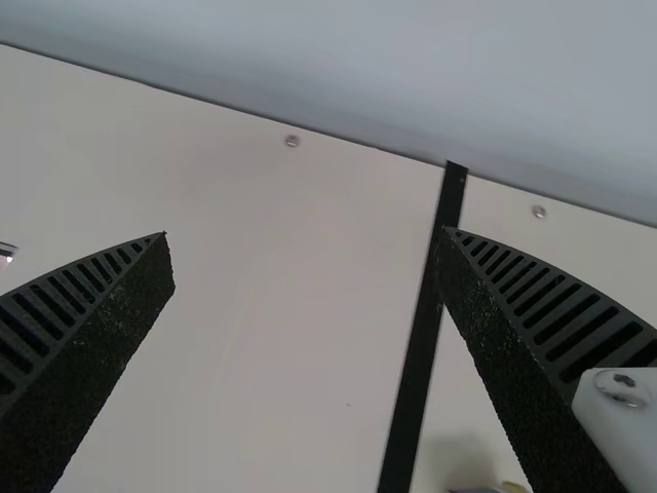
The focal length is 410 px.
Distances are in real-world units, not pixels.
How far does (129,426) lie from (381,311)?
0.718ft

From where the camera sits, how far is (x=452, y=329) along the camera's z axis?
1.162 feet

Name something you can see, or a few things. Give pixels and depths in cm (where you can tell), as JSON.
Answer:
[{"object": "can", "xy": [484, 492]}, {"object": "strip", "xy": [422, 330], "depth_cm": 35.1}]

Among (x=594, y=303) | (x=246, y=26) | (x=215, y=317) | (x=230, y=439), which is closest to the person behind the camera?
(x=594, y=303)

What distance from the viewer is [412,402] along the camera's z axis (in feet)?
1.077

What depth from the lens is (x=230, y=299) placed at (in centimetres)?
34.8

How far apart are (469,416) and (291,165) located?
0.278m

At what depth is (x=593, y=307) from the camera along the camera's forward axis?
0.077 metres

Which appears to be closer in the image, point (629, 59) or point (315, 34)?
point (629, 59)

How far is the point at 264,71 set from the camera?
423mm

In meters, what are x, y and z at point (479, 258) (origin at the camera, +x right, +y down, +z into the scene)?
(0.038, 0.003, 0.101)

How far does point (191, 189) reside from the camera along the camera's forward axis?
384 mm

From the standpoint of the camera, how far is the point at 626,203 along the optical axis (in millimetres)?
441

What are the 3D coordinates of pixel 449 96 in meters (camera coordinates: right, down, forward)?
(0.116, -0.145, 0.388)

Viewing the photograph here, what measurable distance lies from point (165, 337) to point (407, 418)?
8.17 inches

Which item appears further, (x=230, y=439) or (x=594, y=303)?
(x=230, y=439)

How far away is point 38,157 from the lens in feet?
1.261

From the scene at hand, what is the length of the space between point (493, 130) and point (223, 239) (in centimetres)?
28.9
